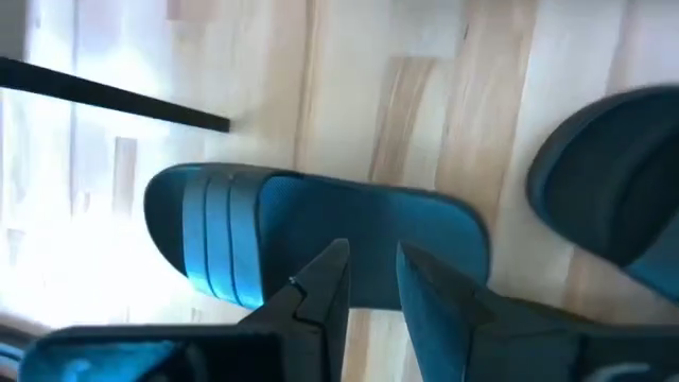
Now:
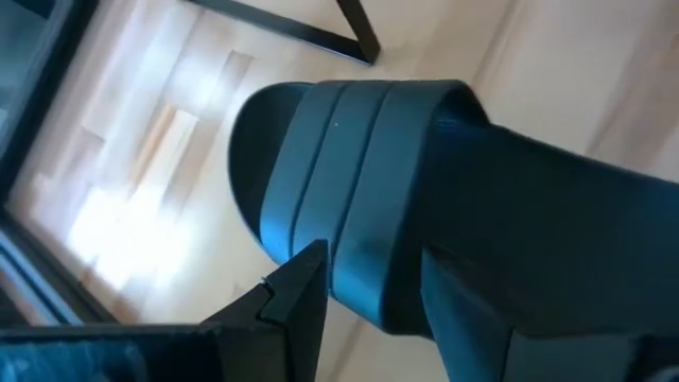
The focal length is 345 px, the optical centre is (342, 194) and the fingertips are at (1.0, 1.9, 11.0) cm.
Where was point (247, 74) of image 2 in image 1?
[137, 156]
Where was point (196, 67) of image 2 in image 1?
[91, 159]
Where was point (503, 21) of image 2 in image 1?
[304, 84]
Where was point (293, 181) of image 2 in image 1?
[198, 252]
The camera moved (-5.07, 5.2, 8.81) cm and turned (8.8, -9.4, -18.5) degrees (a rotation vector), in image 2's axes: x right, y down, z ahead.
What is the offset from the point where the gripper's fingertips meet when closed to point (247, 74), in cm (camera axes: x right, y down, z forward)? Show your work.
Match in image 1: (137, 156)
Lens distortion: small
With the camera's turn undone = (137, 156) rotated by (-8.8, 9.4, 18.5) degrees = (221, 160)
Parallax in y = 160 - 74 = 86 px
Pixels from centre = 160 - 194 = -34 px
Depth = (focal length × move down - pixels from centre × move ahead) / parallax = (345 × 5.2 - (-34) × 8.81) / 86 = (1794 - (-299.54)) / 86 = 2093.54 / 86 = 24.3 cm
Right of the camera = (x - centre x) × depth / focal length = (247 - 342) × 24.3 / 345 = -6.7 cm
Down from the camera = (y - centre y) × depth / focal length = (74 - 194) × 24.3 / 345 = -8.5 cm
From the fingertips = (right, down, depth) - fingertips = (-6.7, -8.5, 24.3) - (1.0, 1.9, 11.0) = (-7.7, -10.4, 13.3) cm
Between the fingers? no
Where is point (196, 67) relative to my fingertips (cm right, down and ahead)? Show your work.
Match in image 1: (91, 159)
Lens distortion: small
With the camera's turn undone = (91, 159) rotated by (-8.8, 9.4, 18.5) degrees = (185, 151)
Parallax in y = 151 - 67 = 84 px
Pixels from centre = 151 - 194 = -43 px
Depth = (focal length × move down - pixels from centre × move ahead) / parallax = (345 × 5.2 - (-43) × 8.81) / 84 = (1794 - (-378.83)) / 84 = 2172.83 / 84 = 25.9 cm
Right of the camera = (x - centre x) × depth / focal length = (196 - 342) × 25.9 / 345 = -11.0 cm
Down from the camera = (y - centre y) × depth / focal length = (67 - 194) × 25.9 / 345 = -9.5 cm
From the fingertips = (right, down, depth) - fingertips = (-11.0, -9.5, 25.9) - (1.0, 1.9, 11.0) = (-12.0, -11.4, 14.9) cm
Between the fingers? no
